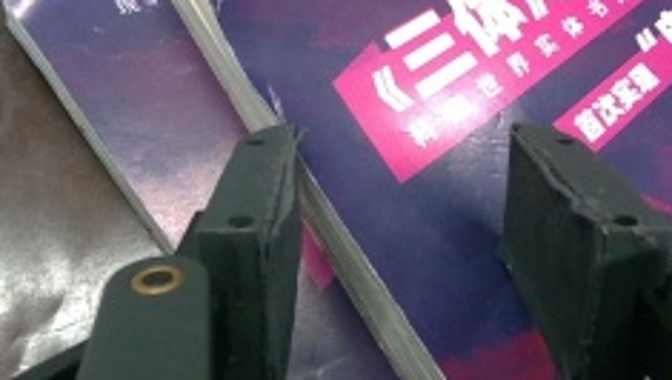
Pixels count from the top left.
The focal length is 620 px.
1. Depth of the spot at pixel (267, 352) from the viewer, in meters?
0.07
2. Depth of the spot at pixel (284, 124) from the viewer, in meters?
0.10
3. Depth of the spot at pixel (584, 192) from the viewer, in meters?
0.07
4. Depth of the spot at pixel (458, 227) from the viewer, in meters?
0.11
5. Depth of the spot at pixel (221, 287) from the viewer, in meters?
0.07
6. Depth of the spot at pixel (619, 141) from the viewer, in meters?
0.13
